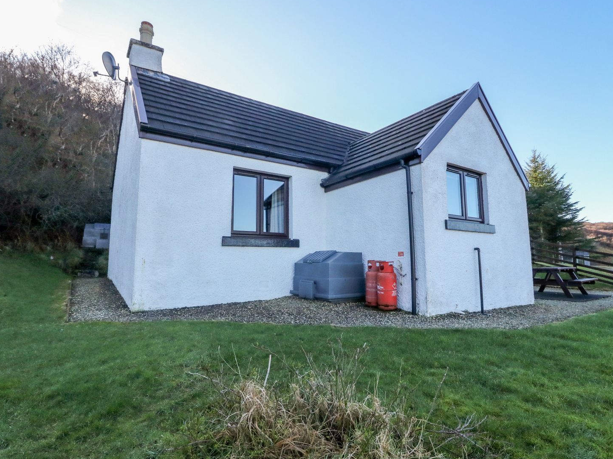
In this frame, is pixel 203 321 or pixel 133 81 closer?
pixel 203 321

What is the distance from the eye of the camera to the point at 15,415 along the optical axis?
2560 millimetres

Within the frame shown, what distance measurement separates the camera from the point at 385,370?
3.39 m

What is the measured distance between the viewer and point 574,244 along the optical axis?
21.6 metres

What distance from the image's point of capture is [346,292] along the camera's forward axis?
764 cm

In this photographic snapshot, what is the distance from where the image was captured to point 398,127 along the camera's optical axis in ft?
29.4

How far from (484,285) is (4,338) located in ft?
30.6

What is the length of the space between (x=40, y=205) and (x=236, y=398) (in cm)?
1367

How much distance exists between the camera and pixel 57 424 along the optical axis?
7.97ft

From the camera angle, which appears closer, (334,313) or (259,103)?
(334,313)

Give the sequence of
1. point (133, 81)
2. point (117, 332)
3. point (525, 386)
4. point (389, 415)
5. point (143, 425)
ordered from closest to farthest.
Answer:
point (389, 415), point (143, 425), point (525, 386), point (117, 332), point (133, 81)

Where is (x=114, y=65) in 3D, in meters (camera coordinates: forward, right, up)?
(10.45, -6.53, 5.61)

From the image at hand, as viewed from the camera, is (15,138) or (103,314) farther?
(15,138)

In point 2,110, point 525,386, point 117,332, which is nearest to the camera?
point 525,386

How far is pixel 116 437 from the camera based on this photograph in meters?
2.25

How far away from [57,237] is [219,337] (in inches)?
471

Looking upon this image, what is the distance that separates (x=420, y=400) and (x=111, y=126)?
22951mm

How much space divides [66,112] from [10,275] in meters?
11.8

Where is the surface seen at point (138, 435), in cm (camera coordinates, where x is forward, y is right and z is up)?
(225, -121, -148)

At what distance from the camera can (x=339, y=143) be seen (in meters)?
10.7

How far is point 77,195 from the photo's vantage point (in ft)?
42.6

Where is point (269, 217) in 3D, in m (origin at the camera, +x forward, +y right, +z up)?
(8.58, -1.02, 0.33)

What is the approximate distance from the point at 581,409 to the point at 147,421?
351 cm
